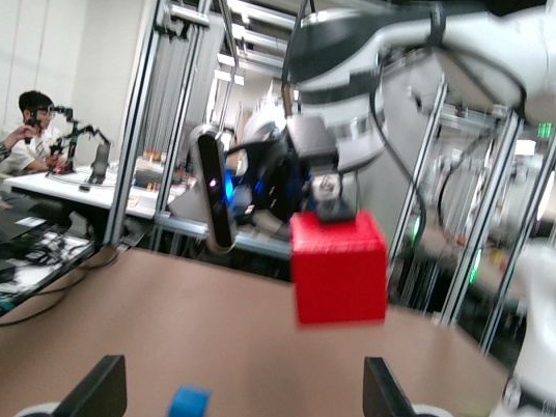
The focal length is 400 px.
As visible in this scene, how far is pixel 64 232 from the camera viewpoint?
4.131ft

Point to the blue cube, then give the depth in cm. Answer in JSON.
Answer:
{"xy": [188, 412], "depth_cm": 57.4}

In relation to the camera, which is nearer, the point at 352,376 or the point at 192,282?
the point at 352,376

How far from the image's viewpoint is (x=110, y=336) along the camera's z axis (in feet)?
2.622

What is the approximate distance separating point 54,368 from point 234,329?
412mm

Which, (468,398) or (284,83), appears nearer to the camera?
(284,83)

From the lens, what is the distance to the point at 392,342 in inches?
44.48

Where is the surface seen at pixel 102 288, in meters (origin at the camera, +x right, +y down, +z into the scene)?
(-0.442, 0.202, 0.996)

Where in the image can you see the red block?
(340, 268)

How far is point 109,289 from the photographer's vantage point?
1.000 m

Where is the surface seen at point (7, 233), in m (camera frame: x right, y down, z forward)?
(-0.720, 0.068, 1.050)

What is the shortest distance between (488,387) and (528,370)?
1.044 feet

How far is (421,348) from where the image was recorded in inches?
45.20

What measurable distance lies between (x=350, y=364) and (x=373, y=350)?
0.136 meters

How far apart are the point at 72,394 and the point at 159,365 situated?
693 mm

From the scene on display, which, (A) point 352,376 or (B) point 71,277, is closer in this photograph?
(A) point 352,376

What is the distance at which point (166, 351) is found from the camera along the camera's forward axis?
31.70 inches

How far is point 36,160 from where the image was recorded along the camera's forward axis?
2.209 m

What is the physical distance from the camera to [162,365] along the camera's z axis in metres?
0.750
